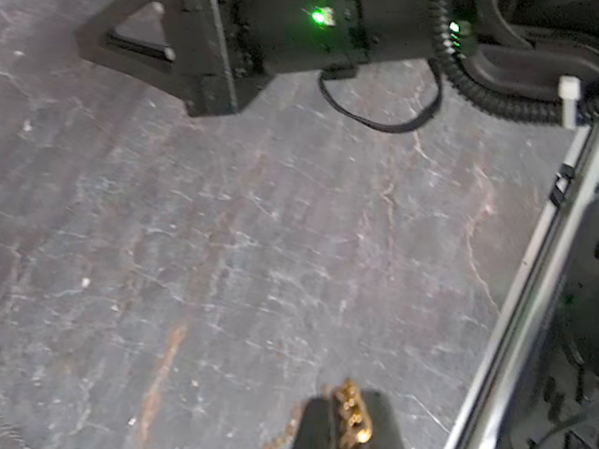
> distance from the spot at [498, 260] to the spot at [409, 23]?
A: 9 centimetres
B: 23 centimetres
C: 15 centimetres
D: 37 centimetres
B
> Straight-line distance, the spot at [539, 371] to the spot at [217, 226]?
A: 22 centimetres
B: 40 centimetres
A
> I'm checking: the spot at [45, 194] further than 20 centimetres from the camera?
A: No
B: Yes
B
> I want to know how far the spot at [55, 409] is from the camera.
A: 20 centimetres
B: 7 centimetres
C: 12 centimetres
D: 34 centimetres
D
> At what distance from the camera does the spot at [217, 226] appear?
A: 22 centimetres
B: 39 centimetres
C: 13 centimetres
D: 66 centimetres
B
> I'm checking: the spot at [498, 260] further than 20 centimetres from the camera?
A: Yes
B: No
A
